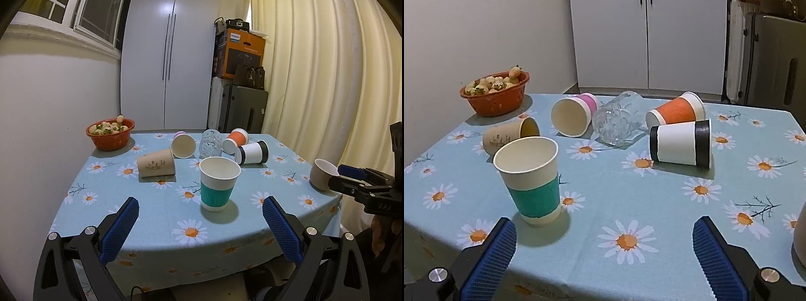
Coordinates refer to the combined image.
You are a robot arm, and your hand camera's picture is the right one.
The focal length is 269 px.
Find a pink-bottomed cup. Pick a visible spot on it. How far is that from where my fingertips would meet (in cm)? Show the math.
Where the fingertips would meet: pixel (604, 226), depth ≈ 12.9 cm
Pink-bottomed cup: pixel (571, 115), depth ≈ 48.6 cm
Forward = object depth - fingertip depth = 48.6 - 12.9 = 35.7 cm
Right of the fingertips ≈ -5.7 cm
Down from the fingertips ≈ -10.6 cm
Distance = √(forward² + right² + down²) = √(35.7² + (-5.7)² + (-10.6)²) = 37.7 cm
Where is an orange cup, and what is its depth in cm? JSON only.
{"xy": [676, 112], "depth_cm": 44.4}
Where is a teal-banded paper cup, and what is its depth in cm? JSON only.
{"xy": [531, 183], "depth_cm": 27.6}
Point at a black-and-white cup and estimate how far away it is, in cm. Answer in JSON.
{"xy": [681, 141], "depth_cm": 36.9}
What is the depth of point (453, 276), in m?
0.073
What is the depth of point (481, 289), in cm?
7.7
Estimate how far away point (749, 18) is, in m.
1.044
